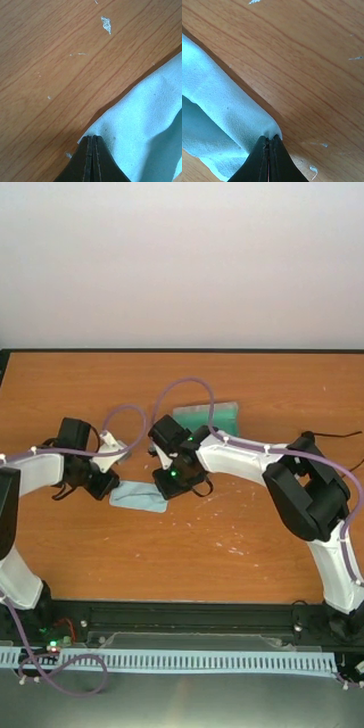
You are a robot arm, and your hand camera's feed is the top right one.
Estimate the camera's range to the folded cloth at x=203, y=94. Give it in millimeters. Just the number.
101
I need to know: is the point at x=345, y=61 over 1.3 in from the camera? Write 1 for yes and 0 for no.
1
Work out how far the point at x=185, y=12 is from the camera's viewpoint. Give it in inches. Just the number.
3.6
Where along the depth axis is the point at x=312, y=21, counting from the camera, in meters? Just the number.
0.079
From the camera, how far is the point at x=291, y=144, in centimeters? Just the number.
9.5
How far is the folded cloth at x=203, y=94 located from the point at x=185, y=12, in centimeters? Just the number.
5.5
